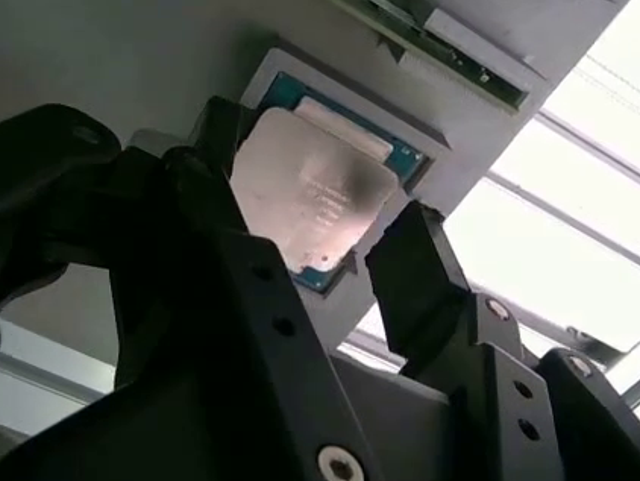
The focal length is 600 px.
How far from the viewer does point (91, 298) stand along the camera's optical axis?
0.656 ft

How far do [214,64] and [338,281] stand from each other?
74 millimetres

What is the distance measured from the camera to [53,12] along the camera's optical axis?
0.150 metres

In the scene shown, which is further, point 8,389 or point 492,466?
point 8,389

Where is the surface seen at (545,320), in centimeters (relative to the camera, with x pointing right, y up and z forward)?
(8.0, -2.9, 22.2)

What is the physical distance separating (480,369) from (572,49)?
0.344ft

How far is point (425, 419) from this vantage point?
88mm

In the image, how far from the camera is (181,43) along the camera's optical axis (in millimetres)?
156

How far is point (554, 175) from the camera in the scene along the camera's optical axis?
0.191 metres

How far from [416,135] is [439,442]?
0.096 metres

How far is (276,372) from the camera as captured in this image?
70 millimetres

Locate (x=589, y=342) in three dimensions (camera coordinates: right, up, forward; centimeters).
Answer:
(9.9, -3.7, 23.0)

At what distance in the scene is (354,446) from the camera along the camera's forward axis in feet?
0.220

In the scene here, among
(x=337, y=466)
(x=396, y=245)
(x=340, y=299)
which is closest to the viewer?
(x=337, y=466)

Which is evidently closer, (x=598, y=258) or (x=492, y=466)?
(x=492, y=466)

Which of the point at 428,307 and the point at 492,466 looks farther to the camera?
the point at 428,307

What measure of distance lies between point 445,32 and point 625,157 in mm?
87

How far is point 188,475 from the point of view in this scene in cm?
6.4

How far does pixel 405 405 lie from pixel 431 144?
0.093 meters

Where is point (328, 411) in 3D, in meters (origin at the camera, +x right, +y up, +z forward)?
(0.001, -0.019, 0.069)

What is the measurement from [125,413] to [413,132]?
0.118m

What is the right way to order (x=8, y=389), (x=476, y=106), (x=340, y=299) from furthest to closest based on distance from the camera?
(x=8, y=389) → (x=340, y=299) → (x=476, y=106)

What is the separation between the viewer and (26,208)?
85 mm
